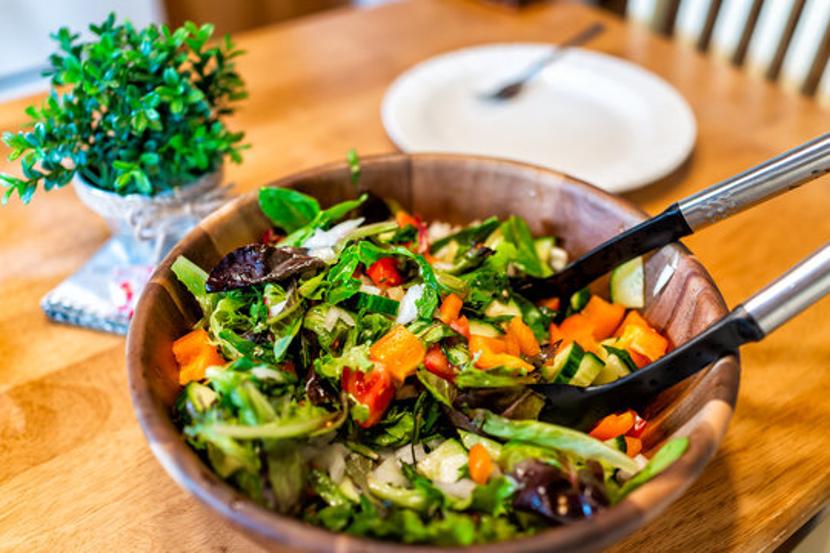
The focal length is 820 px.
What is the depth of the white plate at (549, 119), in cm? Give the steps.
Edges: (392, 82), (695, 143)
True size ≈ 25.0 cm
Apparent size = √((695 − 392)² + (143 − 82)²) = 309 px
Distance from the camera = focal length × true size ÷ apparent size = 820 × 25.0 ÷ 309 = 66.3 cm
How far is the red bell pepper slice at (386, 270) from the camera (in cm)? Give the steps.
Edges: (365, 273), (400, 273)
True size ≈ 1.9 cm
Apparent size = 400 − 365 = 35 px
Distance from the camera = focal length × true size ÷ apparent size = 820 × 1.9 ÷ 35 = 44.5 cm
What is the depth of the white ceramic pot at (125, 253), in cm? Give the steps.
Edges: (47, 316), (222, 169)
True size ≈ 14.0 cm
Apparent size = √((222 − 47)² + (316 − 169)²) = 229 px
Distance from the camera = focal length × true size ÷ apparent size = 820 × 14.0 ÷ 229 = 50.1 cm
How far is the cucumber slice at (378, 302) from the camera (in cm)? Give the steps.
Edges: (357, 300), (398, 308)
True size ≈ 2.1 cm
Apparent size = √((398 − 357)² + (308 − 300)²) = 42 px
Distance from the camera = focal length × true size ÷ apparent size = 820 × 2.1 ÷ 42 = 41.0 cm
